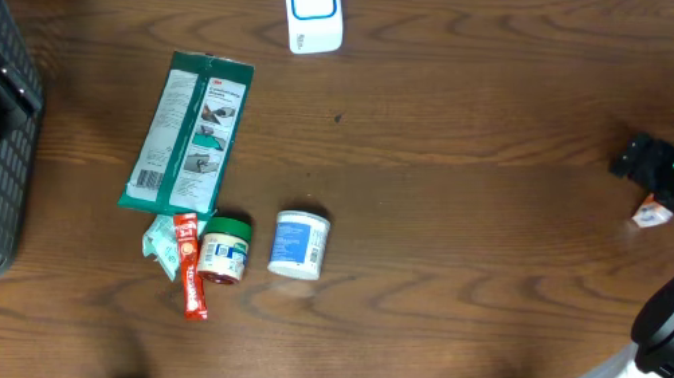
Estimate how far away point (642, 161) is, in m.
0.81
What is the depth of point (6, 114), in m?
0.51
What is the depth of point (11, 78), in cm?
52.2
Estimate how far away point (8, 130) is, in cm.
51.9
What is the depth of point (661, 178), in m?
0.79
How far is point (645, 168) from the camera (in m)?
0.81
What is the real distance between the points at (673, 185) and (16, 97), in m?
0.75
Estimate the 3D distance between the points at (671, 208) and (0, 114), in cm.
81.3
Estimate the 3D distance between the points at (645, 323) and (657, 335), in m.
0.03
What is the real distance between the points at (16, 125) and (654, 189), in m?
0.77
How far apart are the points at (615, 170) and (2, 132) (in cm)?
76.0
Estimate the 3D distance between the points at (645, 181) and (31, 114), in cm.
74.8
